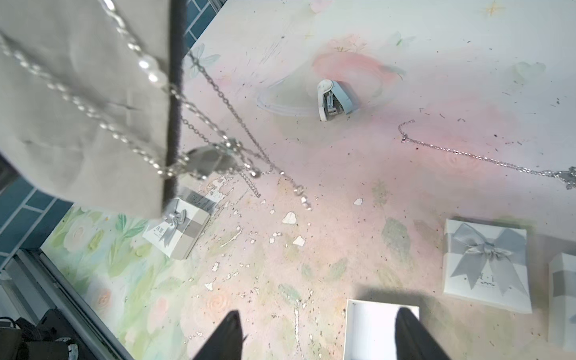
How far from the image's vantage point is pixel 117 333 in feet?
1.407

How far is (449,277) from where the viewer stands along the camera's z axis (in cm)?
26.9

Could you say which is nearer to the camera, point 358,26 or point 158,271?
point 158,271

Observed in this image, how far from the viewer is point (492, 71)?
0.362 meters

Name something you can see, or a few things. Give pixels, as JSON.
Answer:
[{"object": "plain silver chain", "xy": [483, 160]}]

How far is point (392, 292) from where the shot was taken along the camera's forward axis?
301 mm

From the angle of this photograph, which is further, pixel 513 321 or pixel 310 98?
pixel 310 98

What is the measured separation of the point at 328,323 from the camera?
1.035 ft

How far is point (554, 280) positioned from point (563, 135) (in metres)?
0.171

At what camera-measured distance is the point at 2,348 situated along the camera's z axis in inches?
13.92

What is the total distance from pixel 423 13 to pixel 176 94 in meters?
0.537

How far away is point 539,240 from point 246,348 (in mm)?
351

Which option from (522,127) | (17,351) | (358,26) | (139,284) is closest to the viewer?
(522,127)

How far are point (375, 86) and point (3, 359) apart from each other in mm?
586

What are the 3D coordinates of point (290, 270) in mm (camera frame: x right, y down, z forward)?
(5, 110, 358)

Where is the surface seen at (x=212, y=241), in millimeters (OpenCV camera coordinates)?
(-112, 87, 427)

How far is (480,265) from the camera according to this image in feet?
0.859

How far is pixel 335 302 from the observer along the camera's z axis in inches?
12.65
